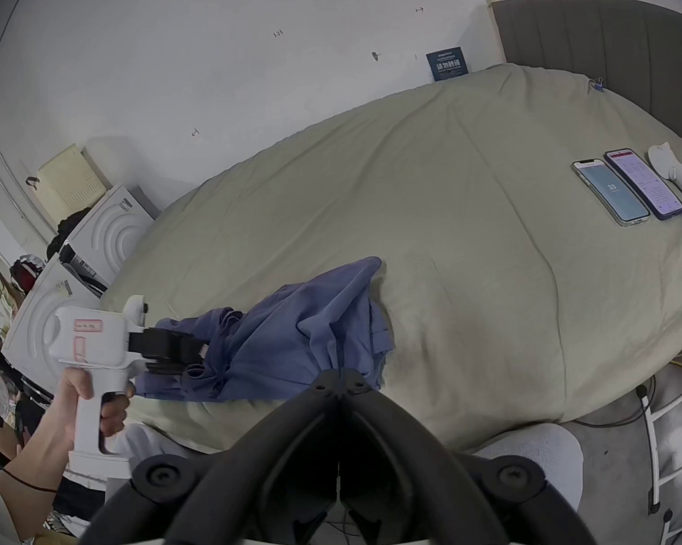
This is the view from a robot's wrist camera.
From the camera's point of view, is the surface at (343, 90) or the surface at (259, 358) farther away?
surface at (343, 90)
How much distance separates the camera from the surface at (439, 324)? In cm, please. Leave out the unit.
23.8
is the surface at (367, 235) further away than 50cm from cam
no
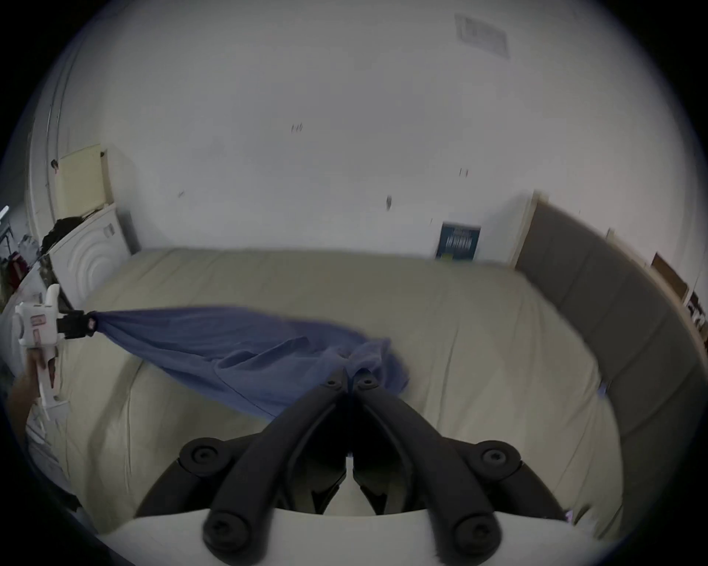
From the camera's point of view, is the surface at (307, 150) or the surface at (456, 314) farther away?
surface at (307, 150)
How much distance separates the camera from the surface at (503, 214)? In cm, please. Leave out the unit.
66.5
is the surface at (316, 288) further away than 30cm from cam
yes
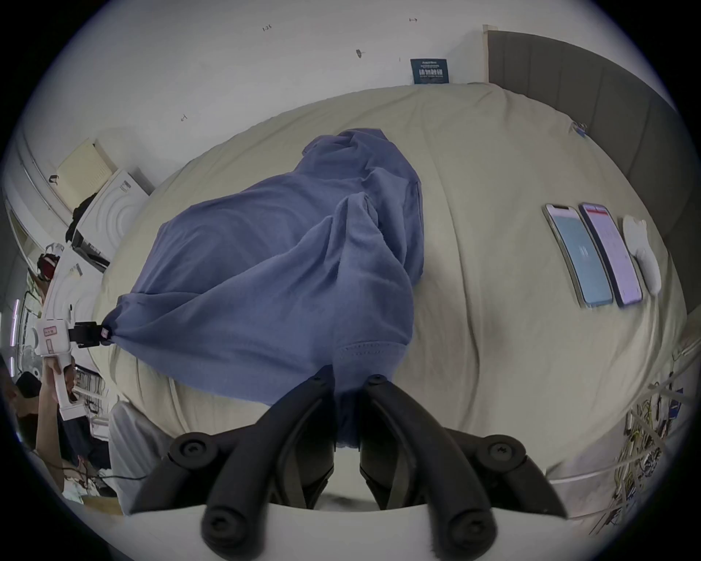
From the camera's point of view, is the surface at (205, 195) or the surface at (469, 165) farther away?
surface at (205, 195)
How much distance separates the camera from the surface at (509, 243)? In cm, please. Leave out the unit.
17.4
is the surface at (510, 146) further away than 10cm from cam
yes
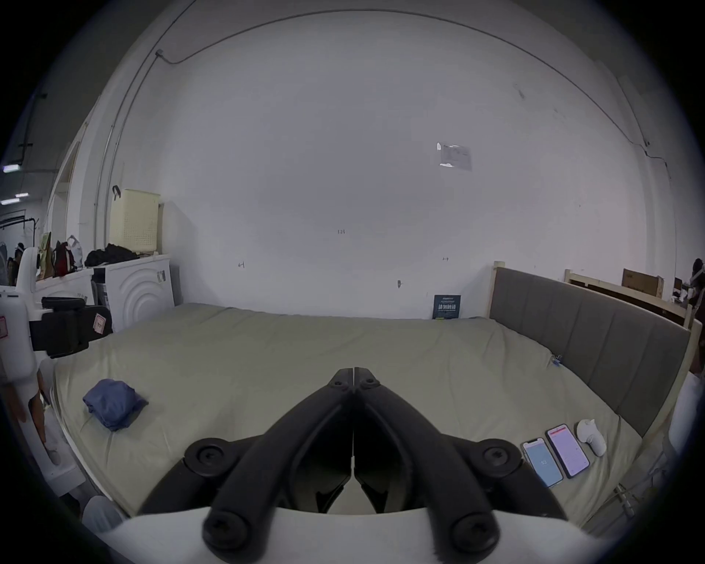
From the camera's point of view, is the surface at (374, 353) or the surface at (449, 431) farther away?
surface at (374, 353)
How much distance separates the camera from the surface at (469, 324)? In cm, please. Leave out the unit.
97.8
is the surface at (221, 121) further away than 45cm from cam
yes
